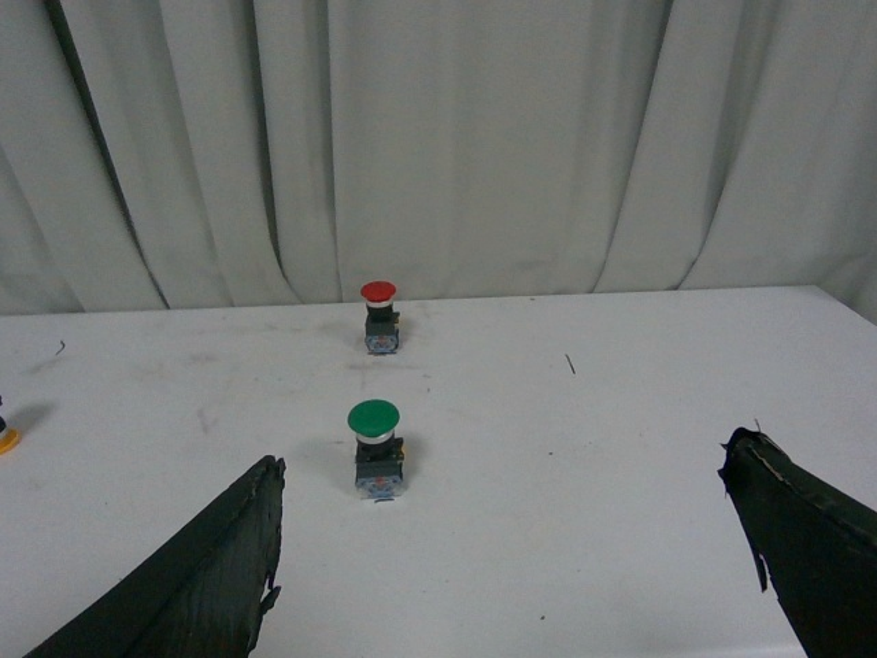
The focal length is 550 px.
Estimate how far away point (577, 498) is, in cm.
43.4
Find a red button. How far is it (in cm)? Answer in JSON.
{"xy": [378, 291], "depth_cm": 58.7}
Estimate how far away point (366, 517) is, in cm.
42.1
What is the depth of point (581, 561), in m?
0.386
